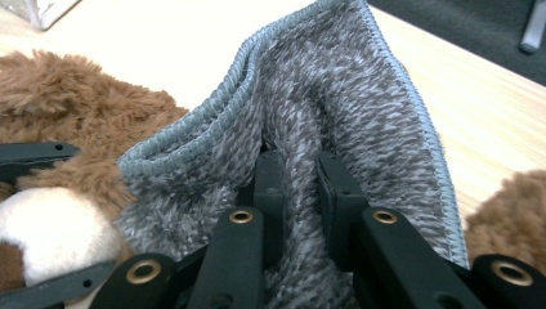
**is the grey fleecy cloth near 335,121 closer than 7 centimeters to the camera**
No.

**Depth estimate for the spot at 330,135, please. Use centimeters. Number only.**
11.2

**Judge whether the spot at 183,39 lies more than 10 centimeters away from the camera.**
Yes.

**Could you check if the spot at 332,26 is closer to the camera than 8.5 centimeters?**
No.

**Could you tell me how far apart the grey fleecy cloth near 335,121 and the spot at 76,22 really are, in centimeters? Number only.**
27.7

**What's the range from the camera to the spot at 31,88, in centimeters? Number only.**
12.3

